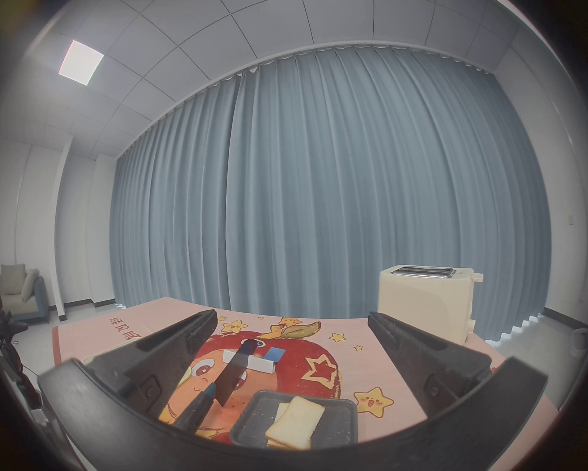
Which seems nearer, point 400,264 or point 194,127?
point 400,264

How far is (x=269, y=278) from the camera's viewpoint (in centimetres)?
106.5

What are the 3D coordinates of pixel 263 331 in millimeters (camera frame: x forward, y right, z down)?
(414, -88, 274)

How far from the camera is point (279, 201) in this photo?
3.356ft

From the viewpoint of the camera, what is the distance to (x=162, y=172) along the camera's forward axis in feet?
4.609

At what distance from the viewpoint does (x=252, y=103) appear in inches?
43.99

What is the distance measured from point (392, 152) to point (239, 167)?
1.065m

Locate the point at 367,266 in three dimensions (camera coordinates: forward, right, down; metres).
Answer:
(0.899, 0.439, 0.183)

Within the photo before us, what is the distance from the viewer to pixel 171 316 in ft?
1.514

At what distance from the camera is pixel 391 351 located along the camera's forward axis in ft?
0.219

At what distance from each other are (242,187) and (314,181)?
53.7cm

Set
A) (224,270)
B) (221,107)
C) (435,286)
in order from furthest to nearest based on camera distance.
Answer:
1. (221,107)
2. (224,270)
3. (435,286)

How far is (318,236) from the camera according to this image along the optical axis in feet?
3.140

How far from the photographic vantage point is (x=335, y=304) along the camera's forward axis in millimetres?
924

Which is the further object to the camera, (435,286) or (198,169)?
(198,169)

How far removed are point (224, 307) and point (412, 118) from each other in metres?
1.942

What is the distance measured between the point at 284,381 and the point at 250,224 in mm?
957

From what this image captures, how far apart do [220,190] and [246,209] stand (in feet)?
0.874

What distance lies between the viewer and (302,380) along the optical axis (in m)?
0.226

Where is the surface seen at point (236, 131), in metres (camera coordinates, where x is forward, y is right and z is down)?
(1.111, -0.467, -0.846)

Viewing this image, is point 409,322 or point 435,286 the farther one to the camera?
point 409,322

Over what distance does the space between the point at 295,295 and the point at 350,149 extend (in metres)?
1.006

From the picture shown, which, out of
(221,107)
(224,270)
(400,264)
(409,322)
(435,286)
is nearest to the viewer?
(435,286)
